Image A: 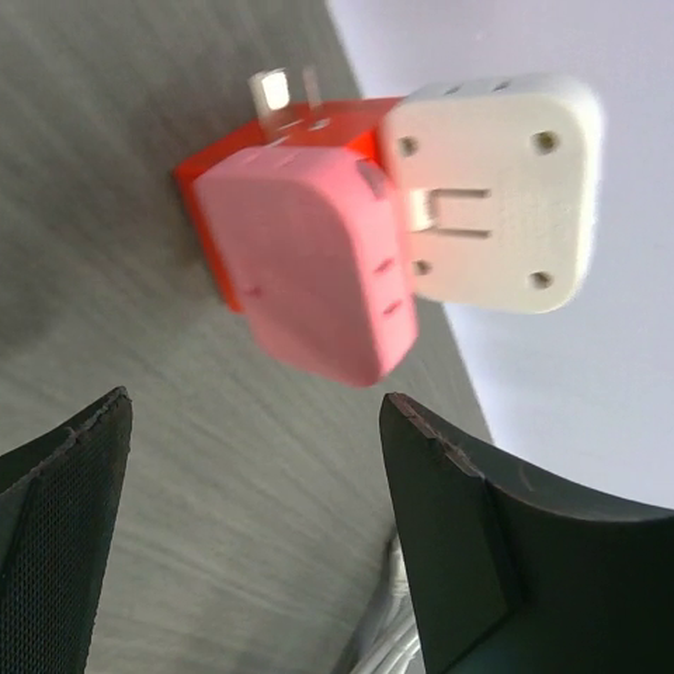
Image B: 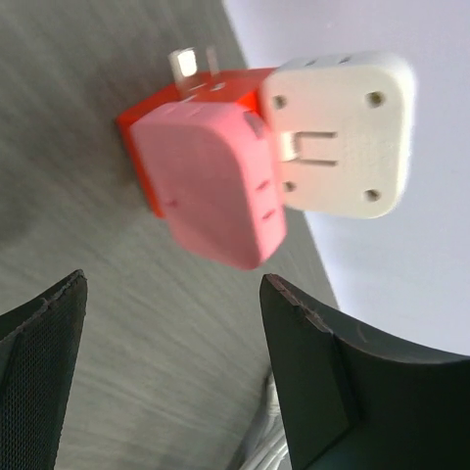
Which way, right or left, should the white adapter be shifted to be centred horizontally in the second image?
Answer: left
